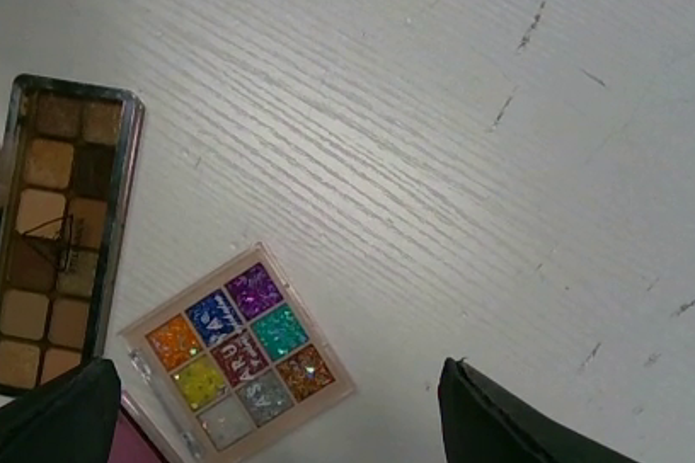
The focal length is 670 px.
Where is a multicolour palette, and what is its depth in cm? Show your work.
Pixel: (234, 353)
Edge pixels: (189, 289), (283, 433)
Size in pixels = √((283 - 189)² + (433 - 289)²) = 172 px
Actual size ≈ 6.9 cm
Distance from the camera = focal length × actual size / size in pixels = 670 × 6.9 / 172 = 26.9 cm
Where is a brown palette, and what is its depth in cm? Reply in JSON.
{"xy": [72, 131], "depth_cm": 27.0}
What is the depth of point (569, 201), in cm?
26.4
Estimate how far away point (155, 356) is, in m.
0.27
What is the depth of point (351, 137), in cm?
26.8
